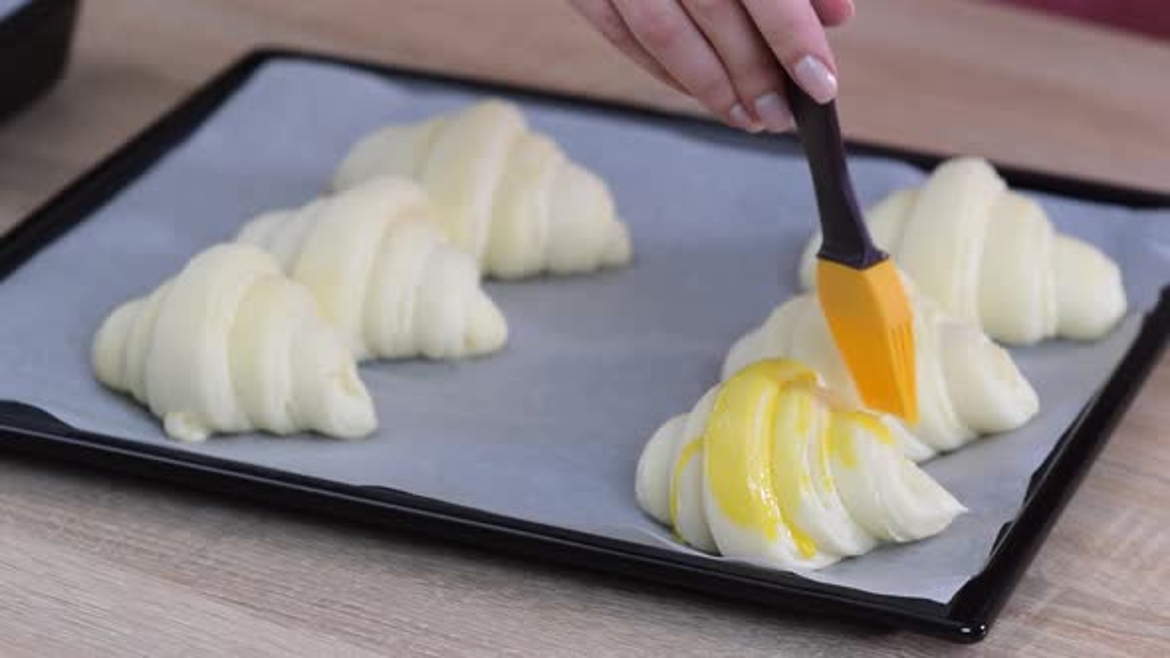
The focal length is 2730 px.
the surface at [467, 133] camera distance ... 112.6 cm
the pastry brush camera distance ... 92.8 cm
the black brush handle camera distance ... 91.4 cm
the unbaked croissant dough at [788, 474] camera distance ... 88.7 cm
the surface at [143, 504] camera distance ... 92.7 cm
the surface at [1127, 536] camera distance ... 92.9 cm
